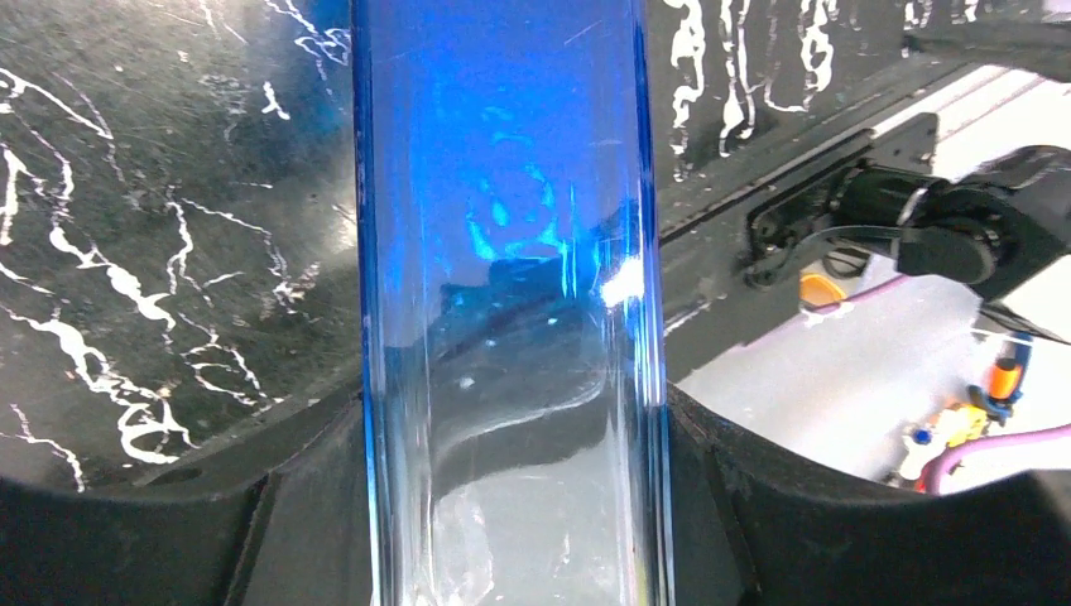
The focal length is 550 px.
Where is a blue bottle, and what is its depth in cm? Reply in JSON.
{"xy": [514, 375], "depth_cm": 10.2}
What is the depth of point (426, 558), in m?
0.100
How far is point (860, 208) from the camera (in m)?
0.396
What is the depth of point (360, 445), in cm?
10.4
